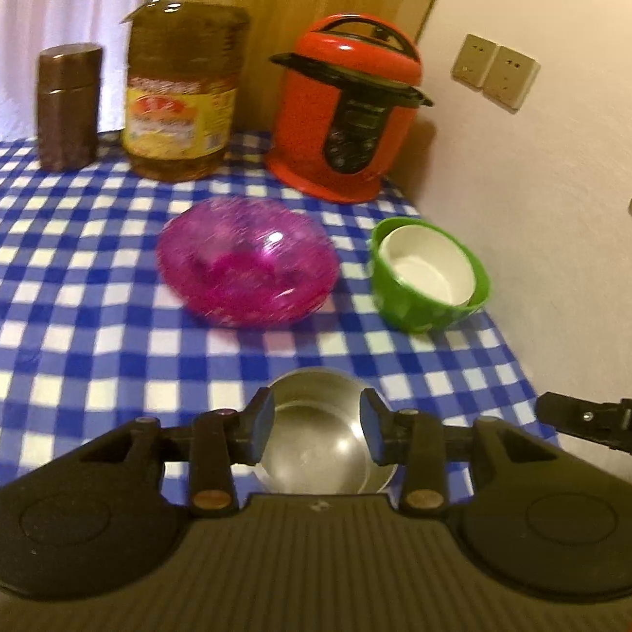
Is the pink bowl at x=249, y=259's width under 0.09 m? no
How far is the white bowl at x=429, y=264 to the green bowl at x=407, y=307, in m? About 0.117 m, straight-line.
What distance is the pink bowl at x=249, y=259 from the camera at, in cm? 40.1 cm or so.
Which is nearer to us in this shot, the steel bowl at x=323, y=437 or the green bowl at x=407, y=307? Looks like the steel bowl.
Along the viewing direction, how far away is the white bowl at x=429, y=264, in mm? Around 448 mm.
